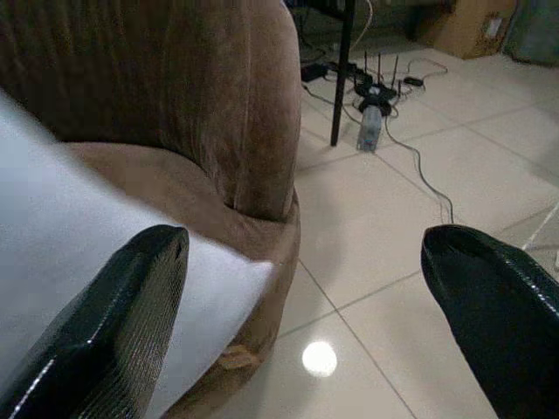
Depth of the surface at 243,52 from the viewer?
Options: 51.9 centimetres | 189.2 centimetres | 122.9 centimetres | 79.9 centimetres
51.9 centimetres

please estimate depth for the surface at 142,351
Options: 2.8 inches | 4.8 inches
2.8 inches

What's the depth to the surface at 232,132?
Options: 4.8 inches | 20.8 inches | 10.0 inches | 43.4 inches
20.8 inches

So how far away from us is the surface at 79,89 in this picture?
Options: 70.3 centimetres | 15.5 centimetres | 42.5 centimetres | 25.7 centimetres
70.3 centimetres

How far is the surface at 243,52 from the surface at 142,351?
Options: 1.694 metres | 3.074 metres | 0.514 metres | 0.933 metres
0.514 metres

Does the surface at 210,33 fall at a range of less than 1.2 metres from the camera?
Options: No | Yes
Yes

